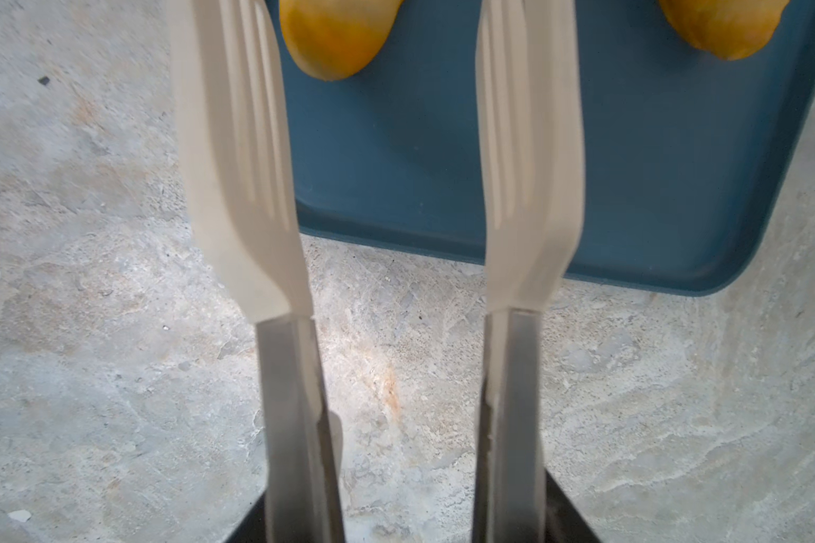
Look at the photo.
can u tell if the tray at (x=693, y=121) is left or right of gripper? right
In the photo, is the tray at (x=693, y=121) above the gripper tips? yes
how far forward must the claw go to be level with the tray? 12.6 cm
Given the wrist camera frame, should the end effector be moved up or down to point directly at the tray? up
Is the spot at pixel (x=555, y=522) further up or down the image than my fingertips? down
